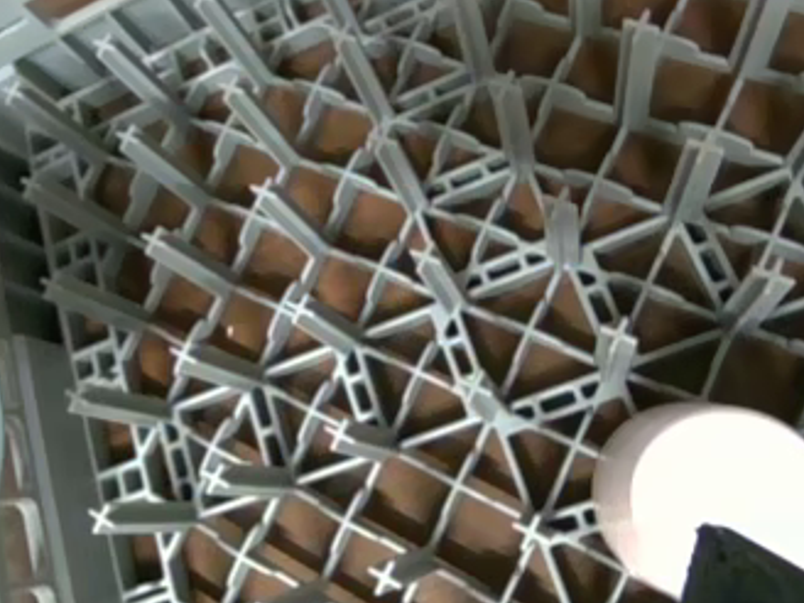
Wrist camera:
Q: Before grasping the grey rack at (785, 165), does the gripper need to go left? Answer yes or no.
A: No
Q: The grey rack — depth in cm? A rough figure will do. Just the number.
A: 34
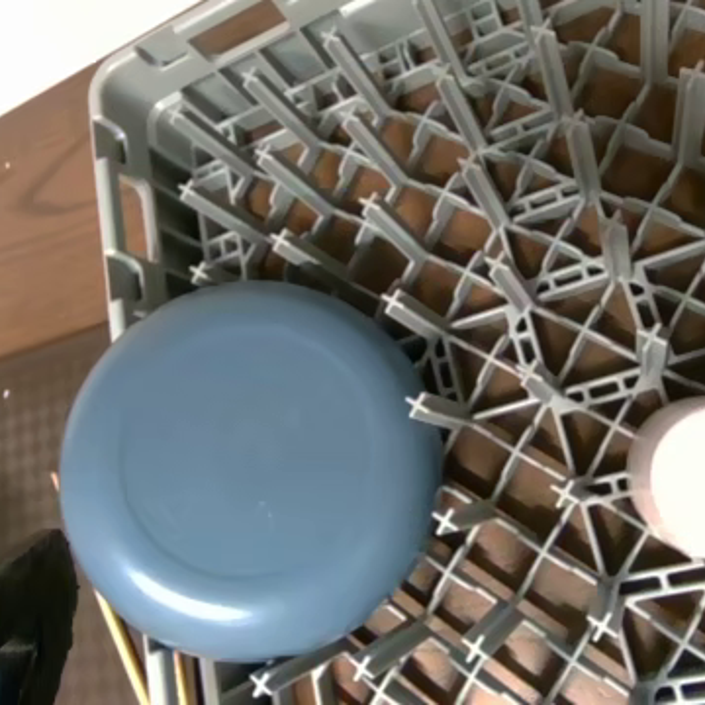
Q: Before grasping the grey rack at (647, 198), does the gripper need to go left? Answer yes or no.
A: No
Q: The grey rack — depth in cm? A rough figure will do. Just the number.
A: 36
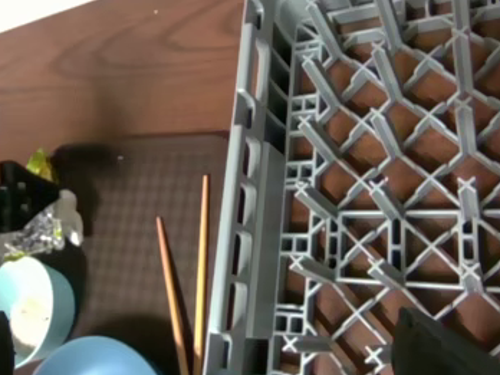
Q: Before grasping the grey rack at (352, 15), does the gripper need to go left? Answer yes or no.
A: No
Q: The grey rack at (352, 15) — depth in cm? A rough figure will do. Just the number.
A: 44
